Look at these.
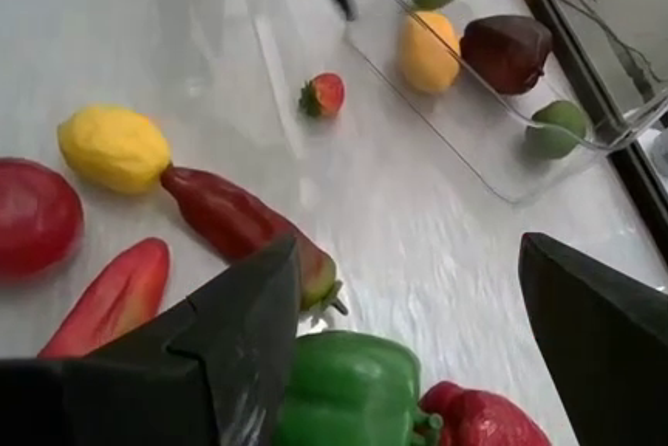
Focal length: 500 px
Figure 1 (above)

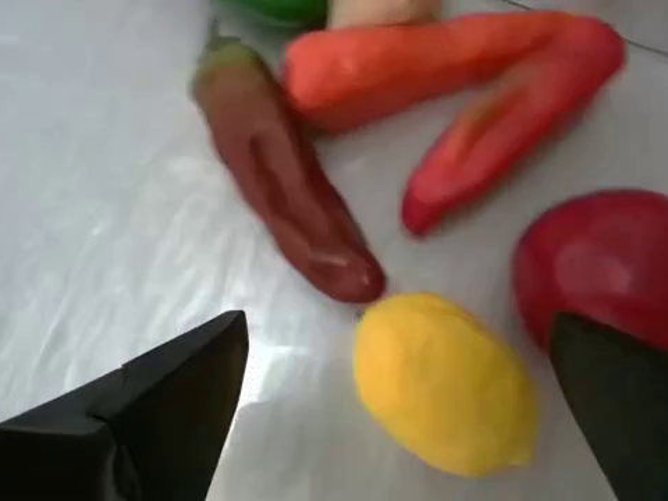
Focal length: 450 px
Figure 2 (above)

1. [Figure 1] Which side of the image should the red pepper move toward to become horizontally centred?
right
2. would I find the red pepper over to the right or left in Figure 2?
right
